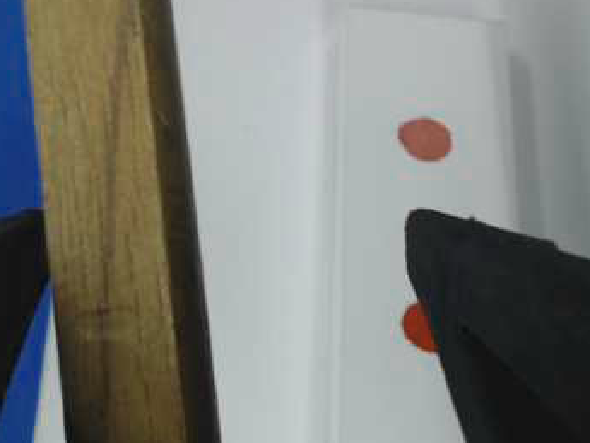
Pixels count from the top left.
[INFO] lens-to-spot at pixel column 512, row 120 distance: 381 mm
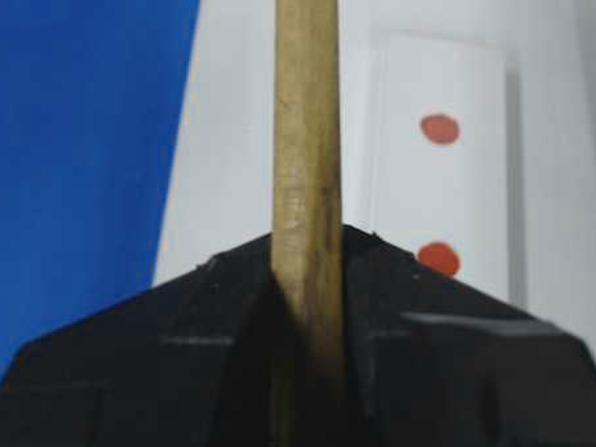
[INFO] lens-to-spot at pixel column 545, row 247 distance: 370 mm
